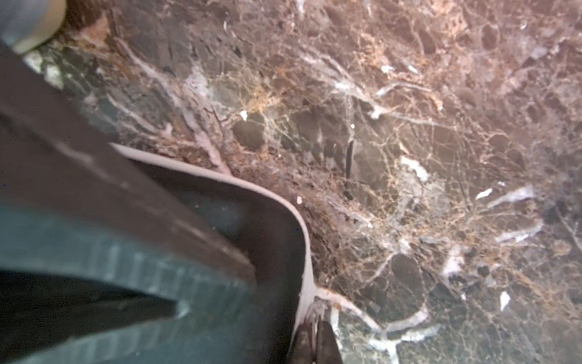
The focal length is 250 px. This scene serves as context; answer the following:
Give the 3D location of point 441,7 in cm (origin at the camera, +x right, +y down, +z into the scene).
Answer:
(7.2, -7.8, 11.8)

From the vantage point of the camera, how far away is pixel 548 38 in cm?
11.4

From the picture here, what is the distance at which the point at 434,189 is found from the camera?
0.117 metres

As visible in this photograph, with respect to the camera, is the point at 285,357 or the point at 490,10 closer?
the point at 285,357

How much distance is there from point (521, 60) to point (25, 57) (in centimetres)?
23.8

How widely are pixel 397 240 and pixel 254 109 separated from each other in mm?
91

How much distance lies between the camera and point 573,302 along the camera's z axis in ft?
0.364

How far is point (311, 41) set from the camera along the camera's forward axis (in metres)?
0.122

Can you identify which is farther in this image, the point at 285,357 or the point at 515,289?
the point at 515,289

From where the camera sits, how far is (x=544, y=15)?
114 millimetres

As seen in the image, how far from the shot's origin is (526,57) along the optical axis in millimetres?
115

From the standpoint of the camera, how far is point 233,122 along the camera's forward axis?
12.4cm

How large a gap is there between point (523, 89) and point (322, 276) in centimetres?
12.9

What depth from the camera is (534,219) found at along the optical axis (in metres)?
0.113

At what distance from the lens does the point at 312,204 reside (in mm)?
121

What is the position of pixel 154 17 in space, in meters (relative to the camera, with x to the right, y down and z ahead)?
(-0.064, -0.073, 0.128)

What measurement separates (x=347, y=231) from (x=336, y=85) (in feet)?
0.217

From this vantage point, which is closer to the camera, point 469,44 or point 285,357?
point 285,357

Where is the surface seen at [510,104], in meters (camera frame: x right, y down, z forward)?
(0.107, -0.035, 0.115)

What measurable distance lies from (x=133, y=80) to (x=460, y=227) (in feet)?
0.563

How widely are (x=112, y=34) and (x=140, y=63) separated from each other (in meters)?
0.018
